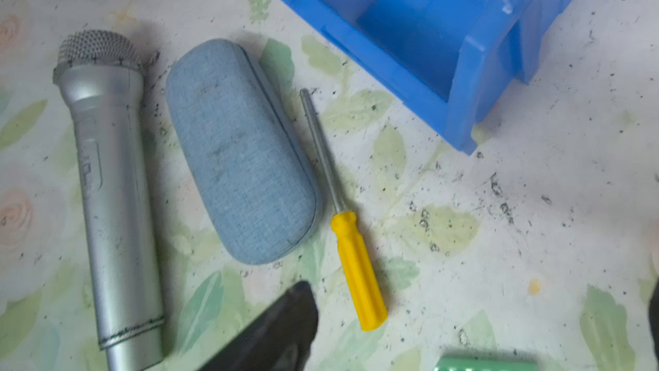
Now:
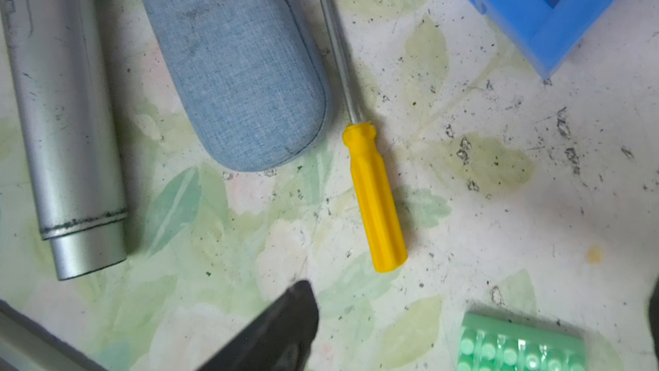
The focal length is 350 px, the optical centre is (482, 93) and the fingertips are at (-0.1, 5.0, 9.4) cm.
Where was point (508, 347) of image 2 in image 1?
out of view
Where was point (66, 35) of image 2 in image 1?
[124, 182]
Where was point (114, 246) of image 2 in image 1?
[154, 349]
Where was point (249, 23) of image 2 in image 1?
[258, 151]
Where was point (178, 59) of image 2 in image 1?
[207, 185]
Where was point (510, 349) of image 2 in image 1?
out of view
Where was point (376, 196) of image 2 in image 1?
[358, 266]
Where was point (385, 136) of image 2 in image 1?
[364, 219]
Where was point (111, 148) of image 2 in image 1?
[153, 266]
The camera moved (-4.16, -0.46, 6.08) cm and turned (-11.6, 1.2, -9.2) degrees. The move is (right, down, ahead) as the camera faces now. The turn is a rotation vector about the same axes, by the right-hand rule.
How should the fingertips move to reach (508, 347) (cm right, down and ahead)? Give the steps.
Same point in image 1: out of view, so can't triangulate
Estimated depth ≈ 15.8 cm
Right of the camera ≈ 1.2 cm
Down from the camera ≈ 10.7 cm
From the fingertips = (right, down, depth) - fingertips = (1.2, 10.7, 15.8) - (-0.1, 5.0, 9.4) = (1.3, 5.7, 6.4) cm
Would closing now pinch that exact spot? no
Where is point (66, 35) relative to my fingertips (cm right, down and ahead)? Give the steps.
Same point in image 1: (124, 182)
Lens distortion: small
With the camera's turn undone = (124, 182) rotated by (11.6, -1.2, 9.2) degrees = (110, 52)
Parallax in x = 110 - 66 = 44 px
Pixels from centre = 110 - 482 = -372 px
Depth = (focal length · move right - pixels from centre · move ahead) / parallax = (350 · (-4.16) - (-372) · 6.08) / 44 = (-1456 - (-2261.76)) / 44 = 805.76 / 44 = 18.3 cm
Right of the camera = (x - centre x) · depth / focal length = (66 - 482) · 18.3 / 350 = -21.8 cm
Down from the camera = (y - centre y) · depth / focal length = (35 - 93) · 18.3 / 350 = -3.0 cm
From the fingertips = (right, down, depth) - fingertips = (-21.8, -3.0, 18.3) - (-0.1, 5.0, 9.4) = (-21.7, -8.0, 8.9) cm
Would closing now pinch that exact spot? no
